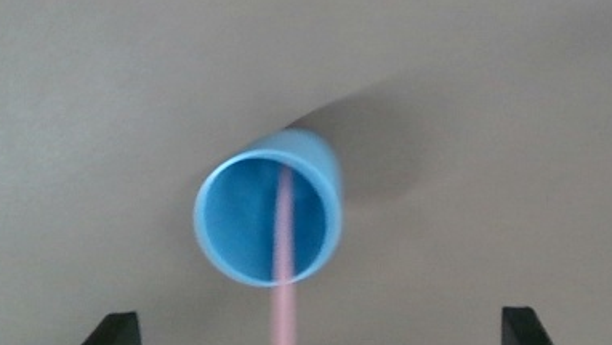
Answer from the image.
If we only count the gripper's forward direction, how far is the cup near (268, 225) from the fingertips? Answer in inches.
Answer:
roughly 9.8 in
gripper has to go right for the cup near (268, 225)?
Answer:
no
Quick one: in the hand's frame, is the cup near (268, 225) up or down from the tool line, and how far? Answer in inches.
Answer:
down 2.2 in
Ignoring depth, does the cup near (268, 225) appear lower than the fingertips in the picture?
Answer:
no
